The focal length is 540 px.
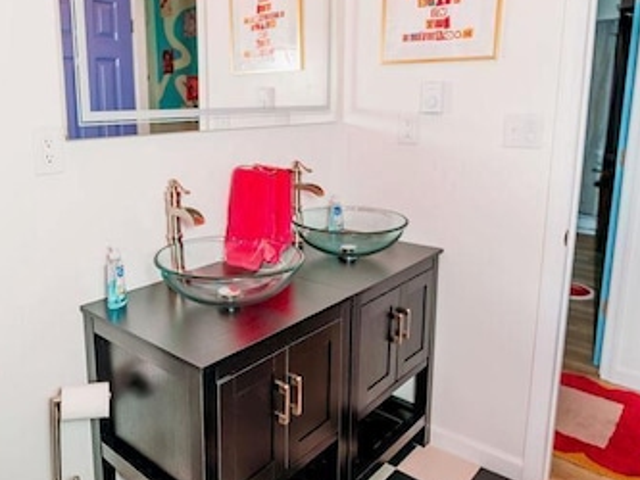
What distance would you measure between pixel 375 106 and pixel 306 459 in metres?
1.30

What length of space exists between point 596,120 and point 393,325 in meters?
4.16

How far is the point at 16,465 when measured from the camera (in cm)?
132

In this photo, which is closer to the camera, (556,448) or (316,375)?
(316,375)

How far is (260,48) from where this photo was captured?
6.08 ft

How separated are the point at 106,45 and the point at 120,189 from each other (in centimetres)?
39

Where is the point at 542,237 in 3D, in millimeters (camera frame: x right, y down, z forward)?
(711, -20, 1943)

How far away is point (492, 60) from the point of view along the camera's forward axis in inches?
74.4

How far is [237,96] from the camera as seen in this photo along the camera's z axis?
1.77 meters

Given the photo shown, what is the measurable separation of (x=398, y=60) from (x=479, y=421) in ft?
4.51

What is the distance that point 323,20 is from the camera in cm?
207

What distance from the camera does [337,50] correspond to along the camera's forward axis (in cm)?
215

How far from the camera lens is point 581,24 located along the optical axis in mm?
1747

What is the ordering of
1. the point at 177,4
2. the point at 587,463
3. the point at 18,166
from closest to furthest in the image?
the point at 18,166 → the point at 177,4 → the point at 587,463

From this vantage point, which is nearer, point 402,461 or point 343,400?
point 343,400

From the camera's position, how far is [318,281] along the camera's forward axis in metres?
1.70

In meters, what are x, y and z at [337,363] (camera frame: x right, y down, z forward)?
(0.04, 0.35, 1.61)

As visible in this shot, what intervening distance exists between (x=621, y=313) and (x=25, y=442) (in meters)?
2.66

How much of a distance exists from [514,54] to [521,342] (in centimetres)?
98

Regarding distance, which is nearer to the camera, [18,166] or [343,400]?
[18,166]

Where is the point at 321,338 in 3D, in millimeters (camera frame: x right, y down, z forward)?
(-7, 264, 1521)

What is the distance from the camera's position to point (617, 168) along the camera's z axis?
112 inches

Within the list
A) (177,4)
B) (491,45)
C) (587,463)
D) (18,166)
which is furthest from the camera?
(587,463)
